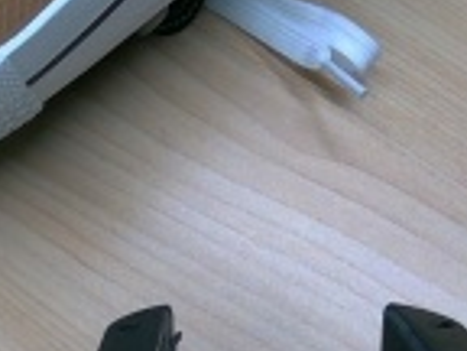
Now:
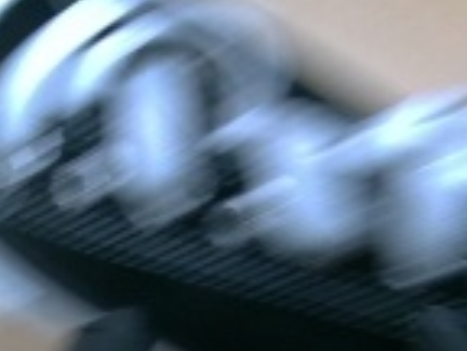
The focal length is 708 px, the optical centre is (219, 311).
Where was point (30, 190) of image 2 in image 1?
moved
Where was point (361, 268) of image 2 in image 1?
moved
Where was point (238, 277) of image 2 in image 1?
moved
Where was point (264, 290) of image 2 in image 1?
moved
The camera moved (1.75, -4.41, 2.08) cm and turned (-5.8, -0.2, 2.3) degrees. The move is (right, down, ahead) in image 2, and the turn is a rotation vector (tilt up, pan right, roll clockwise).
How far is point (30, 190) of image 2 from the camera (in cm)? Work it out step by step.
In image 1: it moved, so can't triangulate
Estimated depth ≈ 15.1 cm
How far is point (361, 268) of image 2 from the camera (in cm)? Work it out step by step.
In image 1: it moved, so can't triangulate
Estimated depth ≈ 14.2 cm
